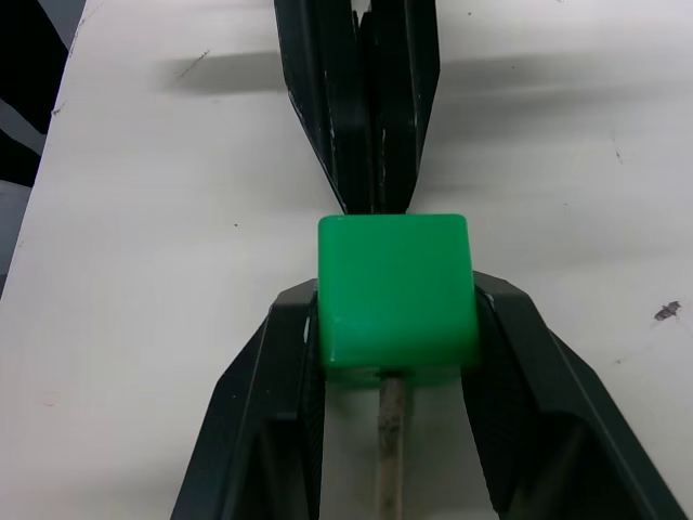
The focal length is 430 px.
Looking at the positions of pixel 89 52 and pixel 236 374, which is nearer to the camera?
pixel 236 374

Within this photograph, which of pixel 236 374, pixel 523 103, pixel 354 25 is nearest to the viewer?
pixel 236 374

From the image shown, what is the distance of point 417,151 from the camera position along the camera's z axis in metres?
0.090

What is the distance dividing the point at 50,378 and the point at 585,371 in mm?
111

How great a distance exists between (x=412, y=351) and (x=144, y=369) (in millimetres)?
66

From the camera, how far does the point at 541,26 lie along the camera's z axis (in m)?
0.147

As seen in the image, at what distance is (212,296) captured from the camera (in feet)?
0.347

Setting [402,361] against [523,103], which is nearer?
[402,361]

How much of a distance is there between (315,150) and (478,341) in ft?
0.163

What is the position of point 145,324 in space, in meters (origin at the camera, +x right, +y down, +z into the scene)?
(-0.049, 0.017, 0.103)

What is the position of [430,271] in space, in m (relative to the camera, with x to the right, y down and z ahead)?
(0.015, 0.003, 0.075)

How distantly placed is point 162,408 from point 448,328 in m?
0.067

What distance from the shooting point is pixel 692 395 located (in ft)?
0.308

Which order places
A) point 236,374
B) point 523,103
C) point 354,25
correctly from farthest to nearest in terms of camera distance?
point 523,103, point 354,25, point 236,374

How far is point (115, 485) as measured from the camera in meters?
0.088

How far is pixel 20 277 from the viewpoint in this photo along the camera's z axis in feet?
0.357

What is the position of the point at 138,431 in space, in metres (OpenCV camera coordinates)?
(-0.046, 0.039, 0.093)

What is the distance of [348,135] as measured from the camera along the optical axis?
8.6 centimetres

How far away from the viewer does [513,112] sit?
12.8 centimetres

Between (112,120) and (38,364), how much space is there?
3.02 inches

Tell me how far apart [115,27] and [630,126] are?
0.178m

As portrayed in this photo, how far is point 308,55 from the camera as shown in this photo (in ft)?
0.278
